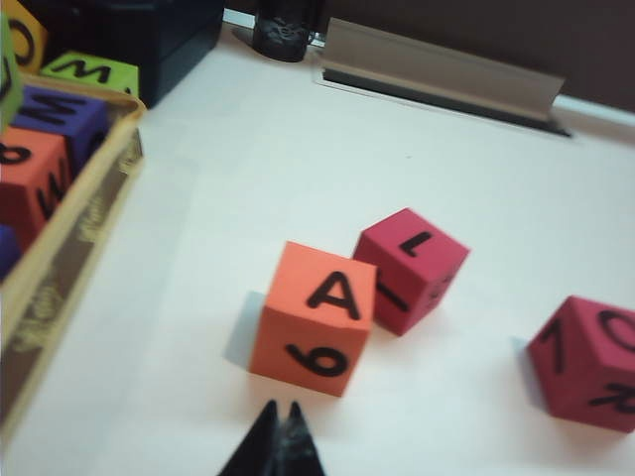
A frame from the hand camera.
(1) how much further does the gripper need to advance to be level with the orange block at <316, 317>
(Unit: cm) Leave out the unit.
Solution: 9.9
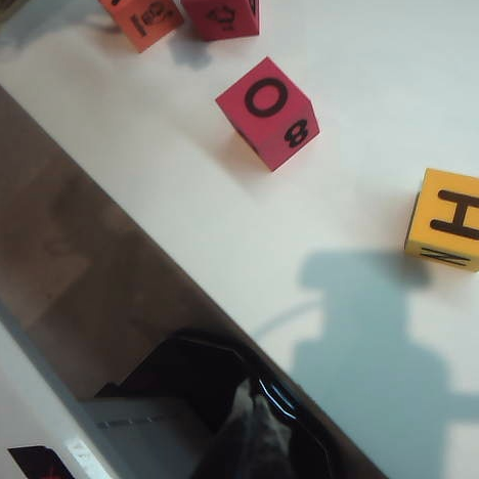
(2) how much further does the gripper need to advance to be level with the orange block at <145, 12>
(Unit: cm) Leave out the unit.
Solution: 34.4
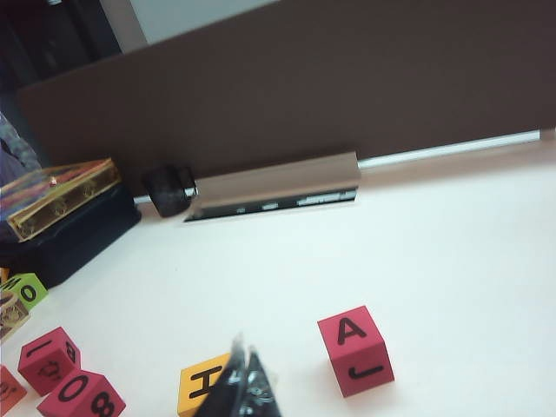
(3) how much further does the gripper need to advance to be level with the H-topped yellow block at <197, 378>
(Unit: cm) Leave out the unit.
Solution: 16.7
